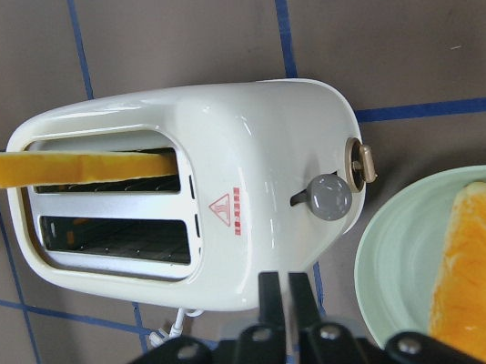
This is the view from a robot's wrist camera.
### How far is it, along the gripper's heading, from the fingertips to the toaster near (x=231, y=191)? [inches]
2.1

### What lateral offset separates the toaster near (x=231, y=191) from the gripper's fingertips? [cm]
2.2 to the left

